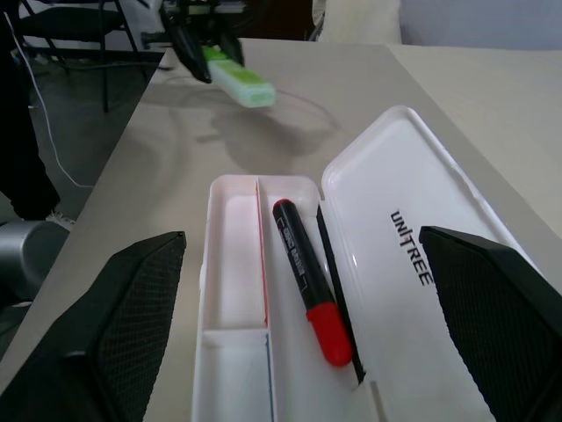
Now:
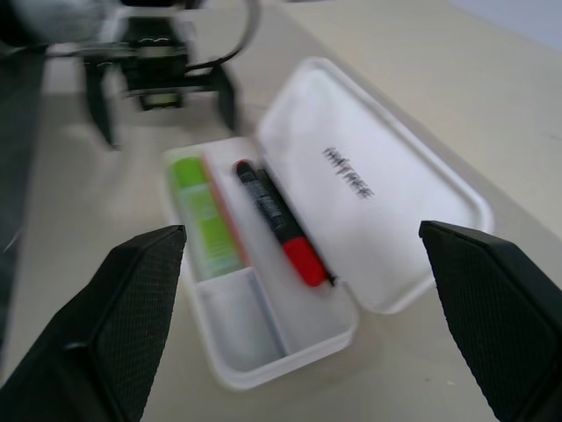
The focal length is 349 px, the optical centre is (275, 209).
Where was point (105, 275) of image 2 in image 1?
on the gripper
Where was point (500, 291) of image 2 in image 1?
on the gripper
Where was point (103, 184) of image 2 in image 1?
[156, 196]
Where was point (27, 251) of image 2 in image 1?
[66, 246]
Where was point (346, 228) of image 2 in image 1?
[394, 313]
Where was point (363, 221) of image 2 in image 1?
[417, 313]
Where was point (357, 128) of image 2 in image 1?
[435, 197]
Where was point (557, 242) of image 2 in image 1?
out of view
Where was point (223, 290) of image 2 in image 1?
[232, 345]
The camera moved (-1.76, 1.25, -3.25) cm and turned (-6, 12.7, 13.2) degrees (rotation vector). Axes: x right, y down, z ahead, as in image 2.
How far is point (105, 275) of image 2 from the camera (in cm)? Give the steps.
In image 1: it moves with the camera, so can't triangulate
Depth ≈ 6.6 cm
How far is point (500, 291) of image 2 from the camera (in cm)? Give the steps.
In image 1: it moves with the camera, so can't triangulate
Depth ≈ 6.6 cm
